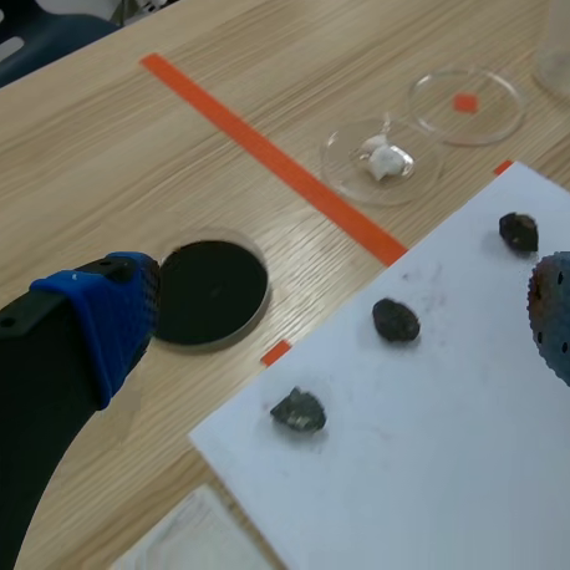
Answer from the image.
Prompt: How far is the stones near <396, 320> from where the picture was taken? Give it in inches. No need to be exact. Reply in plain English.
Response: The range from the camera to the stones near <396, 320> is 11 in.

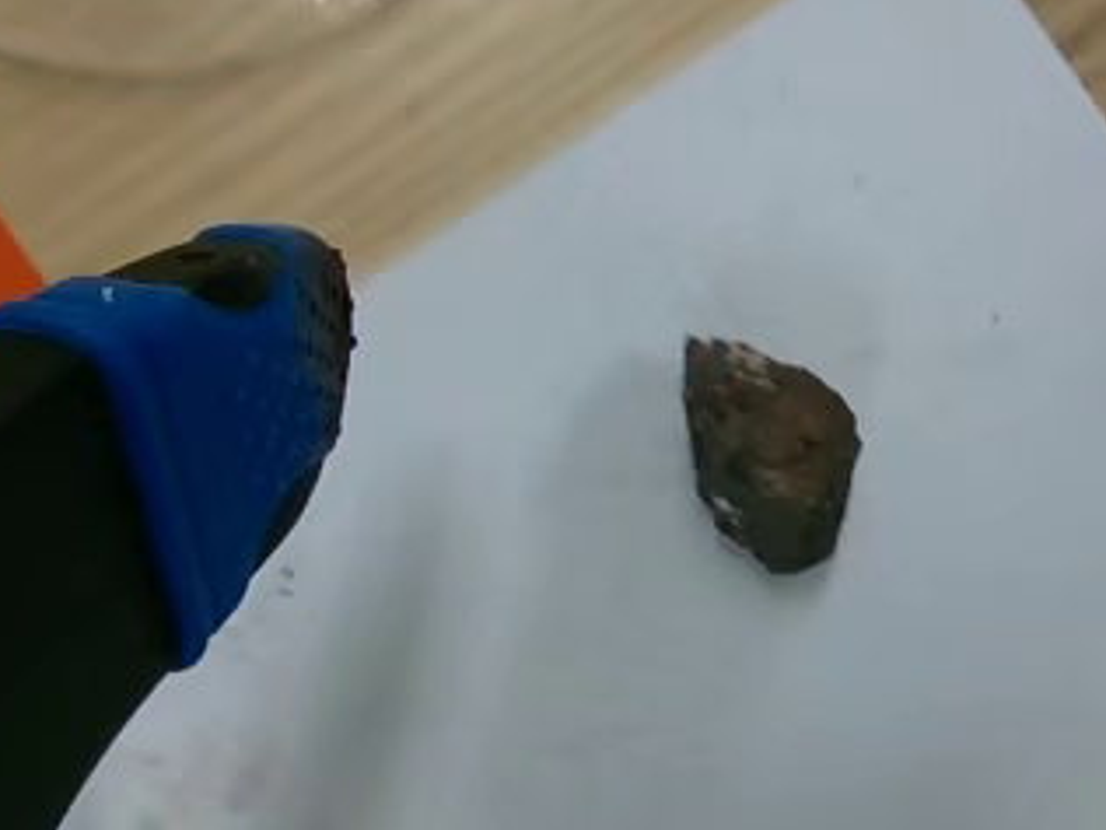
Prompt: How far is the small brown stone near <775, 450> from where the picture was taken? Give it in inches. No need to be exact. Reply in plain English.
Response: The range from the camera to the small brown stone near <775, 450> is 6 in.

